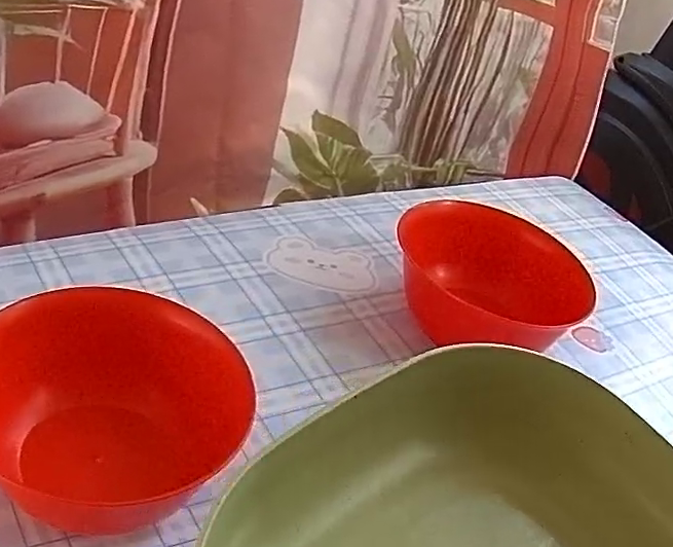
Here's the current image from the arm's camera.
Operator: Report the depth value at pixel x=407, y=62. [inches] Round it. Write numbers in words.
Robot: Twenty-seven inches.
Operator: Can you tell how far pixel x=35, y=482 is from the camera (inches)? Round it. Write numbers in words.
Robot: Eleven inches.
Operator: What is the depth value of pixel x=20, y=47 (inches)? Round it. Write numbers in words.
Robot: Nineteen inches.
Operator: In terms of distance to the camera, which is greater: pixel x=259, y=259 or pixel x=339, y=192?
Robot: Pixel x=339, y=192.
Operator: Is distance camera to pixel x=128, y=429 smaller than 8 inches?
Robot: No.
